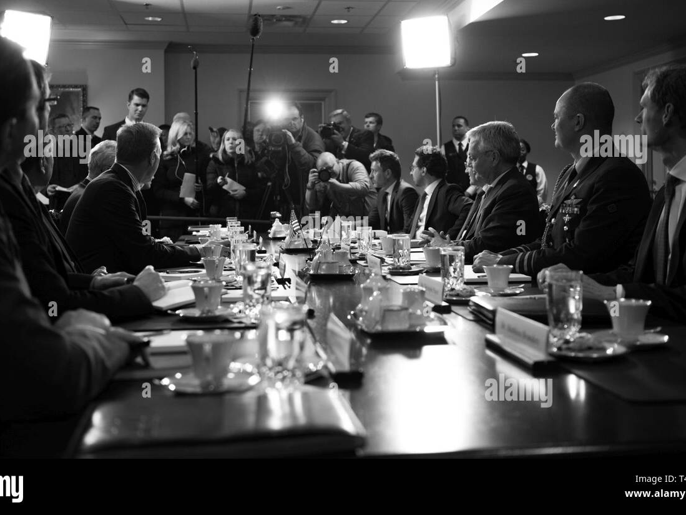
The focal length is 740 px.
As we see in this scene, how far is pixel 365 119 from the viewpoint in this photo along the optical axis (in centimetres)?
1011

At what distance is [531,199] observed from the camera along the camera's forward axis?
3775 millimetres

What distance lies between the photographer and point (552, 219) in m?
3.12

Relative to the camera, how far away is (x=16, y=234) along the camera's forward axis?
172 cm

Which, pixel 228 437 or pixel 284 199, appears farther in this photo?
pixel 284 199

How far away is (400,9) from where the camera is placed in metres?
8.21

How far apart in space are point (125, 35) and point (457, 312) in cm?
861

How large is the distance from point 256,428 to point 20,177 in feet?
4.88

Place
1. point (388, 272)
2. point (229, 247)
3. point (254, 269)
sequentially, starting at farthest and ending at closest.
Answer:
point (229, 247) > point (388, 272) > point (254, 269)

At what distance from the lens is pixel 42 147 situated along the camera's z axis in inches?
93.2

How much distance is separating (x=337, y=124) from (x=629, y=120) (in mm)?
4298

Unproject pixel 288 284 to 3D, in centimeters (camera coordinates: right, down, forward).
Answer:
(-18, 9, 241)

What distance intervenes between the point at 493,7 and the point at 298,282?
18.8 ft

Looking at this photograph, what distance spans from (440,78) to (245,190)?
4516mm

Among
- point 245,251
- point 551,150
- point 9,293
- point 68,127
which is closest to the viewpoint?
point 9,293

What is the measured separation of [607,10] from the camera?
740 cm

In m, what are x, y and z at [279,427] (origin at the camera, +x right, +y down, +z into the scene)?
(-0.08, 0.20, 0.88)

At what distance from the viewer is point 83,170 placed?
8070mm

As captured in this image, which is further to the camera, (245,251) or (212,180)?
(212,180)

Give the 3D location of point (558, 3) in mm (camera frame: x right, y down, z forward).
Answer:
(2059, -2427, 7102)

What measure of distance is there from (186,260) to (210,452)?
2.50 meters

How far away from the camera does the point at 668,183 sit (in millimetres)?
2258
